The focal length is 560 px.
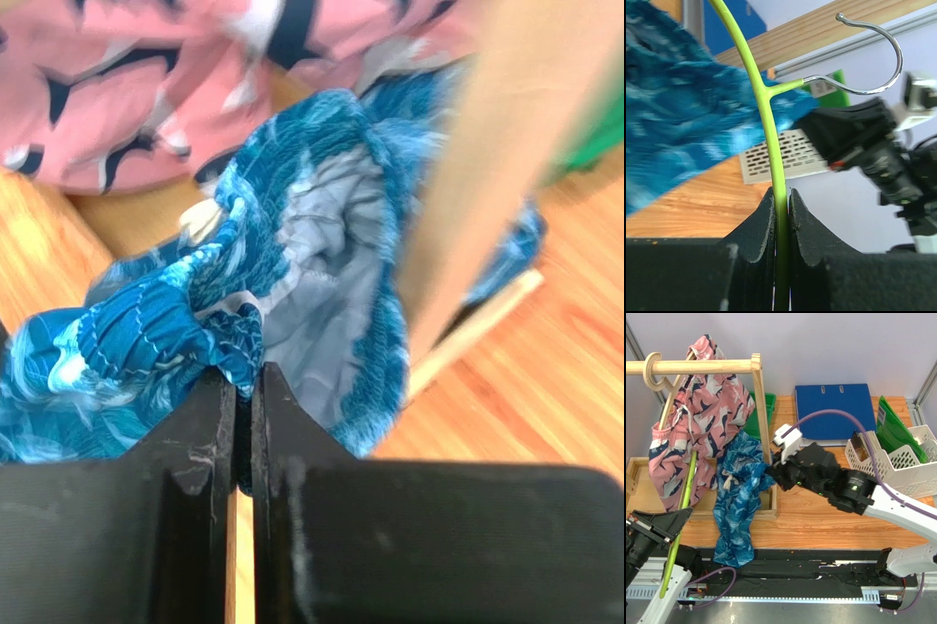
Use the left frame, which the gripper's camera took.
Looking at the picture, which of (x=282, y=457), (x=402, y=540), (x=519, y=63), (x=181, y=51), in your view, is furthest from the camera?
(x=181, y=51)

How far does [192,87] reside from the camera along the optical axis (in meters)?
0.391

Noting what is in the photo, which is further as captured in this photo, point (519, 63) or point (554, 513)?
point (519, 63)

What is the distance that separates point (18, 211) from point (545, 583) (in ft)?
1.821

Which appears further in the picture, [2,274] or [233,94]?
[2,274]

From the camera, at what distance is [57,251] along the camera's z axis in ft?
1.578

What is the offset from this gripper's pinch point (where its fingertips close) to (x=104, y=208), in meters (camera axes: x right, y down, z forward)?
(-0.170, -0.110, 0.338)

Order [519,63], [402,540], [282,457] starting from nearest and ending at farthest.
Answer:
[402,540] → [282,457] → [519,63]

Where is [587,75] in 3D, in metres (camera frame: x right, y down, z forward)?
(0.052, -0.045, 0.111)

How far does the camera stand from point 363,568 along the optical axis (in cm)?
3.1

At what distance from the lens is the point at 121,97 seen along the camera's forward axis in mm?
364

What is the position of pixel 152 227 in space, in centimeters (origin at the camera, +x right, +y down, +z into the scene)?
(-14.1, -7.4, 47.9)

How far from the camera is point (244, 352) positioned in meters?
0.128

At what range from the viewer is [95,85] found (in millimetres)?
345

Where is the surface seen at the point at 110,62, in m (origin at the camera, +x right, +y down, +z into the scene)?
(-0.125, -0.156, 0.335)

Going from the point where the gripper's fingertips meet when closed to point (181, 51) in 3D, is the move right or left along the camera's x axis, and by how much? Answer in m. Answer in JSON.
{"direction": "left", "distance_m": 0.069}

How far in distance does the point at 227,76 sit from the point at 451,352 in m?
0.248

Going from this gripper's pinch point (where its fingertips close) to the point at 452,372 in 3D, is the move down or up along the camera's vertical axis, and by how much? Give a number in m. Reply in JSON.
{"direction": "down", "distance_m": 0.030}

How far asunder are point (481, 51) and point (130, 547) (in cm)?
11.1

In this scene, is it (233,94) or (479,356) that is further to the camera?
(479,356)

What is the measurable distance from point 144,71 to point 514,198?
29.2cm

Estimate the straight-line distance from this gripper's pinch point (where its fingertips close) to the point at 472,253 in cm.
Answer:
8.1

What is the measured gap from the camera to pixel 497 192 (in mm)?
145

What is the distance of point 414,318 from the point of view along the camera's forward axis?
0.726 ft

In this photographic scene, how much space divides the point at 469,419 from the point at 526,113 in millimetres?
342

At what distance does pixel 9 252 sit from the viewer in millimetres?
482

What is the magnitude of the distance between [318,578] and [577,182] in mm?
524
